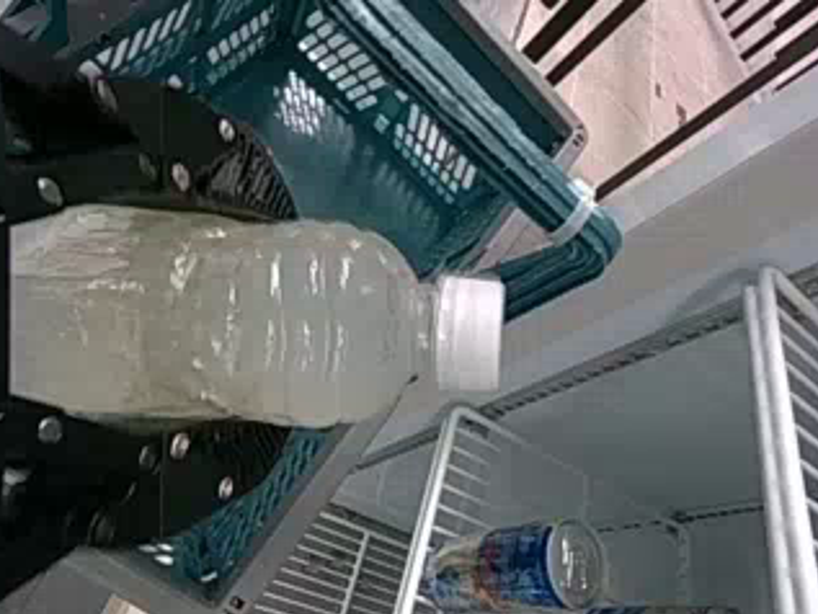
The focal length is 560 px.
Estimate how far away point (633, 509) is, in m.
0.62
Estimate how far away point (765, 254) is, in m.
0.30
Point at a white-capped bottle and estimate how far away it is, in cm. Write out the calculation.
Location: (310, 321)
Opposite edges: (254, 418), (257, 222)
Apparent span = sqrt((257 - 254)**2 + (418 - 222)**2) = 196 px
Actual span ~ 5.0 cm
Depth = focal length * actual span / apparent span = 560 * 5.0 / 196 = 14.3 cm
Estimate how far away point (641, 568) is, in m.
0.61
